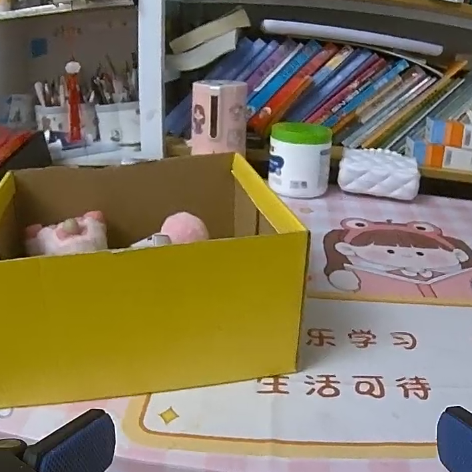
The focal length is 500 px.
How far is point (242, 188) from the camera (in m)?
0.484
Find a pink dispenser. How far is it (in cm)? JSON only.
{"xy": [216, 115], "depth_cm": 69.1}
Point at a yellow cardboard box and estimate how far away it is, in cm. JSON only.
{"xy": [136, 321], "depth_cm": 32.1}
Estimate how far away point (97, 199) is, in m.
0.479
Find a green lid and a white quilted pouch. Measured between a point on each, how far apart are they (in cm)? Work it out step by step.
Green lid: pixel (300, 134), depth: about 69.7 cm
White quilted pouch: pixel (377, 172), depth: about 73.6 cm
Difference across the image: about 12.8 cm
Depth difference = 73.6 - 69.7 = 3.9 cm
Total distance = sqrt(difference across the image^2 + depth difference^2) = sqrt(12.8^2 + 3.9^2) = 13.4 cm
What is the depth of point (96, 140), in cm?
95.9
